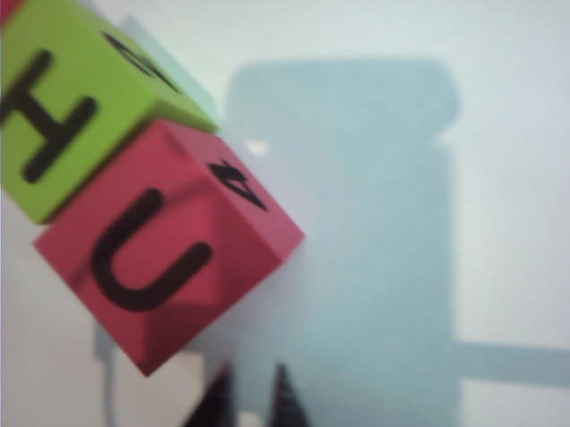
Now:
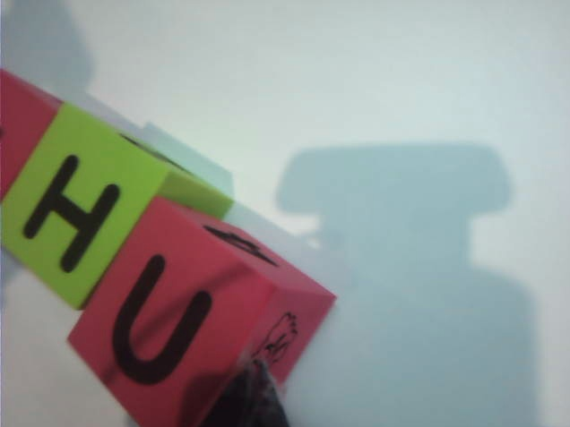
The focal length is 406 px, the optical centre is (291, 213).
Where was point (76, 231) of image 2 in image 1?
moved
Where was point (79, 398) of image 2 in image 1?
[15, 240]
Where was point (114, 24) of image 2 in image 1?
out of view
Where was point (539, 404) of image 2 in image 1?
[441, 187]
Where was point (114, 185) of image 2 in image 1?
moved
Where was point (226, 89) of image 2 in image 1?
out of view
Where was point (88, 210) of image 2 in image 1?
moved
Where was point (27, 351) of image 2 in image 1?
out of view
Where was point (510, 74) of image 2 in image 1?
out of view
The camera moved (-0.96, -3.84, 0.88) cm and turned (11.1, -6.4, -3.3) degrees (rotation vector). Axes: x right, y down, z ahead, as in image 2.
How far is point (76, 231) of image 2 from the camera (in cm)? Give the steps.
Same point in image 1: it moved, so can't triangulate
Estimated depth ≈ 12.7 cm
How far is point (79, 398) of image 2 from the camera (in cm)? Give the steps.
Same point in image 1: (15, 240)
Lens distortion: small
Corrected for the turn = (15, 240) rotated by (-11.1, 6.4, 3.3) degrees = (67, 302)
Parallax in y = 302 - 398 = -96 px
Pixels from centre = 302 - 213 = 89 px
Depth = (focal length · move down - pixels from centre · move ahead) / parallax = (406 · (-3.84) - 89 · 0.88) / (-96) = (-1559.04 - 78.32) / (-96) = -1637.36 / (-96) = 17.1 cm
